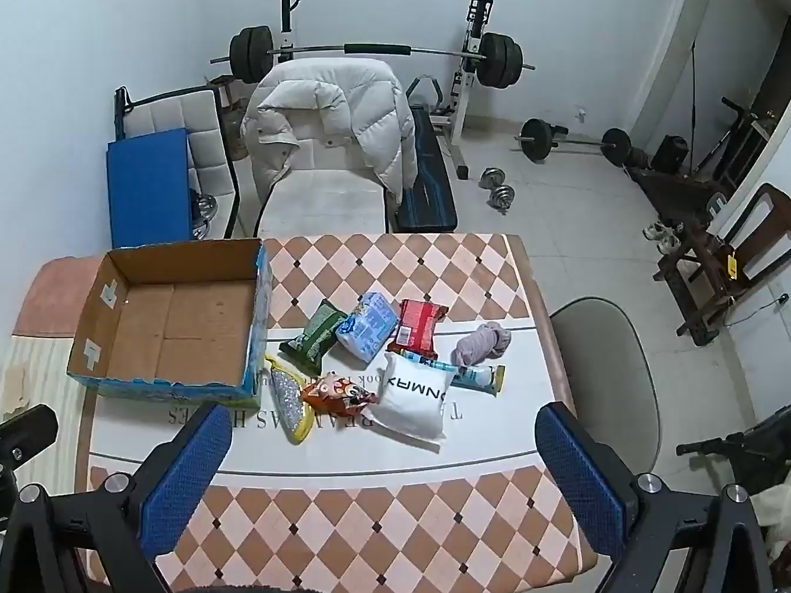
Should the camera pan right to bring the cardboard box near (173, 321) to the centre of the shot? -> no
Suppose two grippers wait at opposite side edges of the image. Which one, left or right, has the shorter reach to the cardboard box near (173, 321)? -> left
